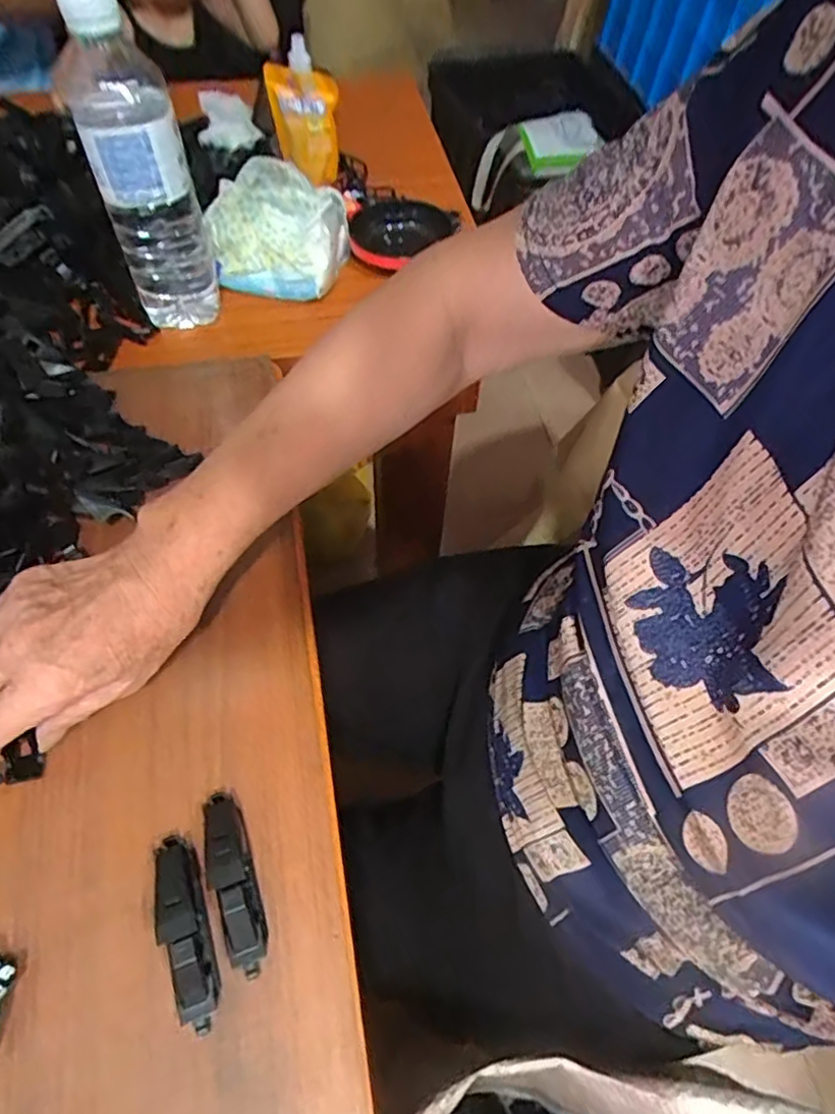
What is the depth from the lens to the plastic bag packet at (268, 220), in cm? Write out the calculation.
Edge pixels: (274, 157), (274, 299)
True size parallel to the image plane ~ 12.6 cm
Size in the image = 299 - 157 = 142 px
Focal length ~ 630 px
Depth = focal length * true size / size in the image = 630 * 12.6 / 142 = 55.9 cm
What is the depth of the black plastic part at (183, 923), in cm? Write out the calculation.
Edge pixels: (165, 838), (202, 1034)
True size parallel to the image plane ~ 9.3 cm
Size in the image = sqrt((202 - 165)**2 + (1034 - 838)**2) = 199 px
Depth = focal length * true size / size in the image = 630 * 9.3 / 199 = 29.4 cm
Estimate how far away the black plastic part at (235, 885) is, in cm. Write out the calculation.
Edge pixels: (213, 795), (253, 978)
True size parallel to the image plane ~ 9.0 cm
Size in the image = sqrt((253 - 213)**2 + (978 - 795)**2) = 187 px
Depth = focal length * true size / size in the image = 630 * 9.0 / 187 = 30.3 cm
